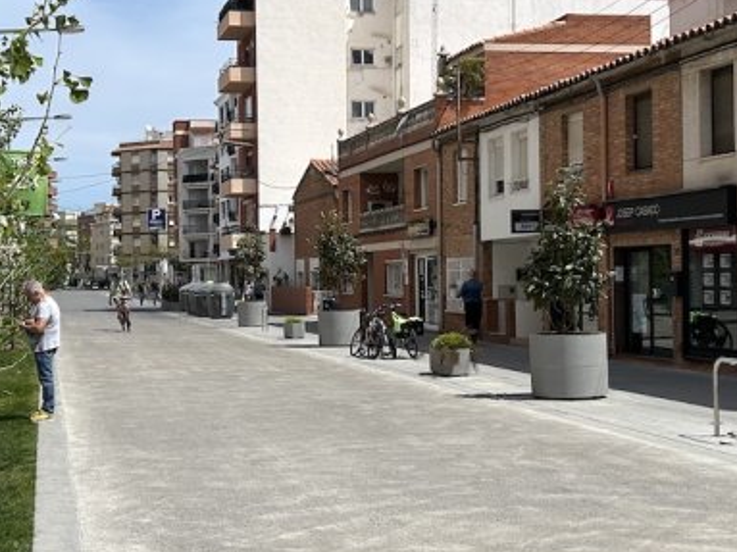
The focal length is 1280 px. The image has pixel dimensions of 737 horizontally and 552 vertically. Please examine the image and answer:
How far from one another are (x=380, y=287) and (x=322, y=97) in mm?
25919

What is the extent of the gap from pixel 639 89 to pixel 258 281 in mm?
40506

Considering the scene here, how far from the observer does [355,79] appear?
69261mm

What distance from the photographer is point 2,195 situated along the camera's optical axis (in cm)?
518

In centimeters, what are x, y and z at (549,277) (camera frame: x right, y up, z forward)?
(260, -2, 1874)

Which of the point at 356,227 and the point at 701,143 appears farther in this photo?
the point at 356,227

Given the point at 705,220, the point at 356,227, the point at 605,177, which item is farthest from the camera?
the point at 356,227

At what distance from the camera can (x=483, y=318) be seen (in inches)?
1339

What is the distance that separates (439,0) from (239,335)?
93.0ft

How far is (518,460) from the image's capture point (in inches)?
492

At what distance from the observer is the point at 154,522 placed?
9.29m

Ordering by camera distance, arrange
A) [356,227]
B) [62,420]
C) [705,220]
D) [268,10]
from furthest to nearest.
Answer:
[268,10]
[356,227]
[705,220]
[62,420]

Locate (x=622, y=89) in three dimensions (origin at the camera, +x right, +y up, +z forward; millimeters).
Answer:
(5098, 3767, 25995)

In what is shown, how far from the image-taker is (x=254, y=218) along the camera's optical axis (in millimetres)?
72109

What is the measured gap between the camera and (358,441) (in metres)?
13.9

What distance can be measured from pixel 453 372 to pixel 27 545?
15387 millimetres

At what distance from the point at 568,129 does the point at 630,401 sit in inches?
468

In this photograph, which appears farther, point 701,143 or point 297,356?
point 297,356

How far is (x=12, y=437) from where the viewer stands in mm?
13696

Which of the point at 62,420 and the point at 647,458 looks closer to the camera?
the point at 647,458

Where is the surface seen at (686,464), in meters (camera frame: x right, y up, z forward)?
(2.94, -1.74, 12.26)

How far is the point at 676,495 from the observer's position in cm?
1051

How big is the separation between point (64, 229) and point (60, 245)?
1674 millimetres
